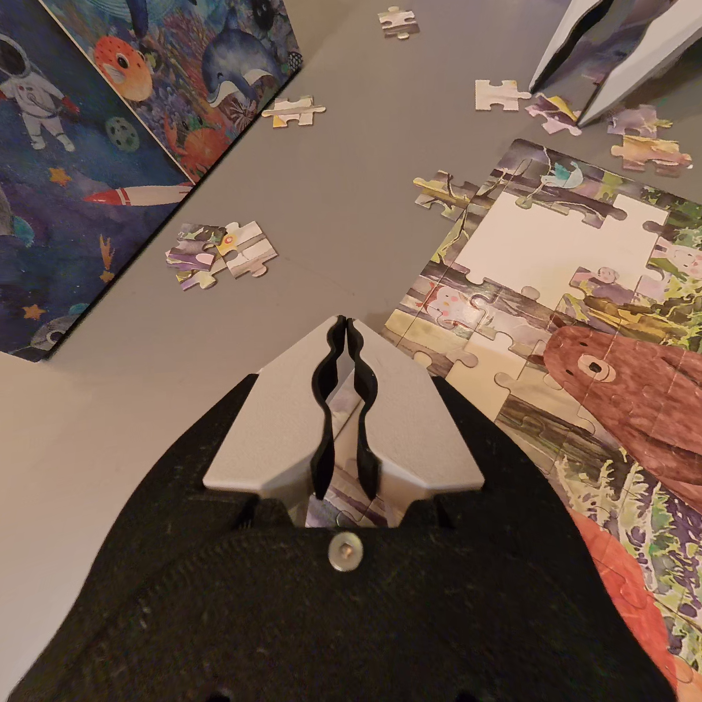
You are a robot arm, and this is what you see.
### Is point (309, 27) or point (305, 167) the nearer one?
point (305, 167)

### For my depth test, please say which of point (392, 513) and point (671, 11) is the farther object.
point (671, 11)

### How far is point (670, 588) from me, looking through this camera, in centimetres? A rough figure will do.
12 cm

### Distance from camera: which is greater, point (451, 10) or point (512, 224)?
point (451, 10)

